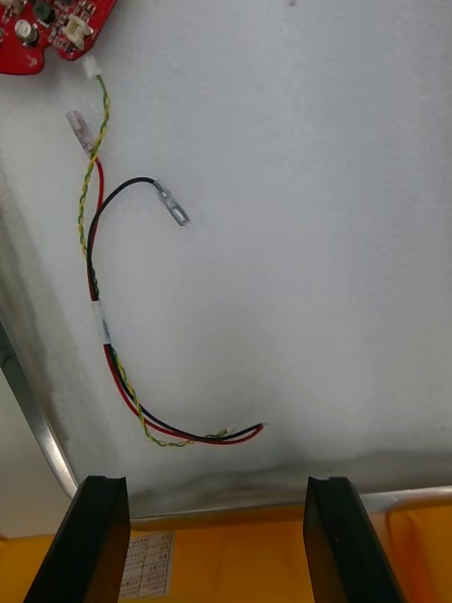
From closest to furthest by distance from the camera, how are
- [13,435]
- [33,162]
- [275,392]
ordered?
1. [33,162]
2. [275,392]
3. [13,435]

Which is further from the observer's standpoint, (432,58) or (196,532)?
(196,532)

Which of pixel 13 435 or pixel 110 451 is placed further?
pixel 13 435

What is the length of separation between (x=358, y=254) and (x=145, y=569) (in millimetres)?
198

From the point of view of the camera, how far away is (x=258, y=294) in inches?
7.41

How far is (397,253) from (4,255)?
0.18 m

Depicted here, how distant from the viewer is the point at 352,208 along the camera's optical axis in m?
0.17

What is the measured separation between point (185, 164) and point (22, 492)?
0.24 meters

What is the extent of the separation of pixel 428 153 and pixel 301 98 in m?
0.06

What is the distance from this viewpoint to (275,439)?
0.21 m

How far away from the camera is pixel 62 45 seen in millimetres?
149

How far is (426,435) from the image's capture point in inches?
8.04

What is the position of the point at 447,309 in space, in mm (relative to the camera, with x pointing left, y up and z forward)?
(-100, -4, 182)

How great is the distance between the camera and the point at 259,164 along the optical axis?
0.551 ft

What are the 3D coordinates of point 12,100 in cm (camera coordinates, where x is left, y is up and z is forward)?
(9.2, 8.7, 16.8)

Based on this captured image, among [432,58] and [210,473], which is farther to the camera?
[210,473]

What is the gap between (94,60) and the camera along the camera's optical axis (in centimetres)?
15.9

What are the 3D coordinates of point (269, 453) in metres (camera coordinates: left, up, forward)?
(-0.023, -0.083, 0.219)

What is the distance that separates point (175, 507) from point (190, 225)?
152 millimetres

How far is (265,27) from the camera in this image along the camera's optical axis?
0.15 metres

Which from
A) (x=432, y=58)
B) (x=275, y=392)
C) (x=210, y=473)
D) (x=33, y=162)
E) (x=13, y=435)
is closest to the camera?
(x=432, y=58)

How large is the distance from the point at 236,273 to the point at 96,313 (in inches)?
2.90

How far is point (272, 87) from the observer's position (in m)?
0.16
